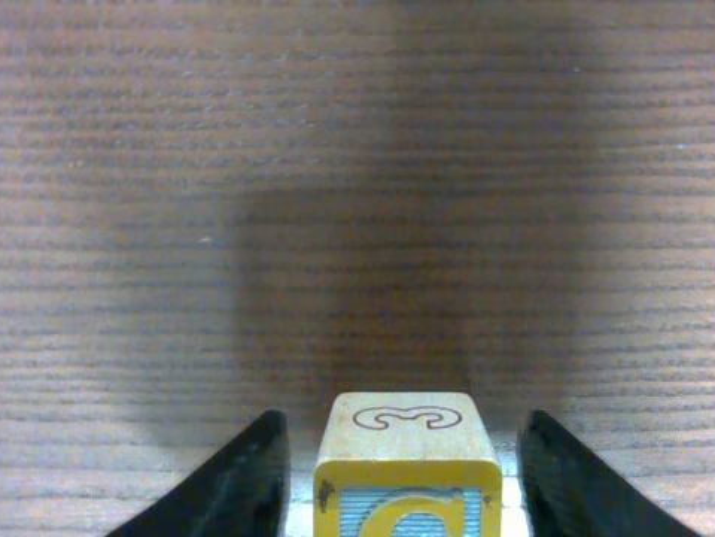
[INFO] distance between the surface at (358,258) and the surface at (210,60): 5.0 cm
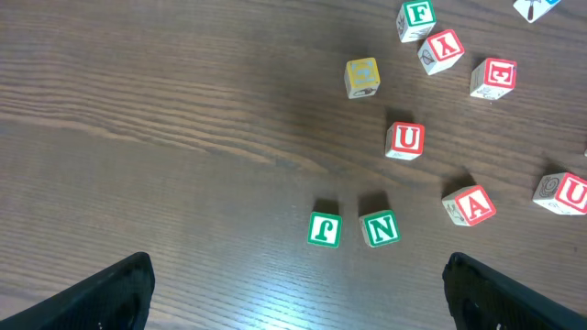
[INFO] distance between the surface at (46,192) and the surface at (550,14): 61.9 cm
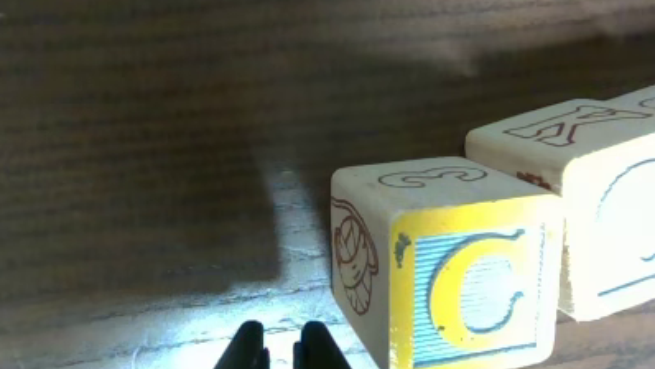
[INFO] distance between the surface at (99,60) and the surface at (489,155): 7.4 cm
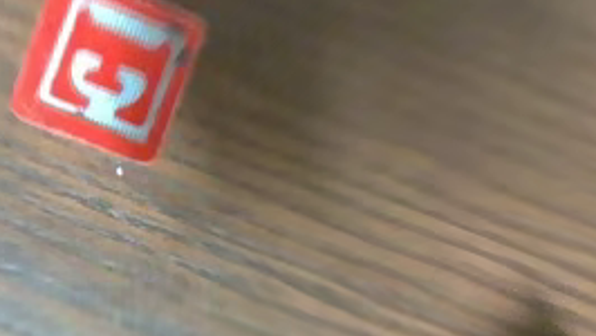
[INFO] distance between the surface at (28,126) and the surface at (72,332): 5.1 cm
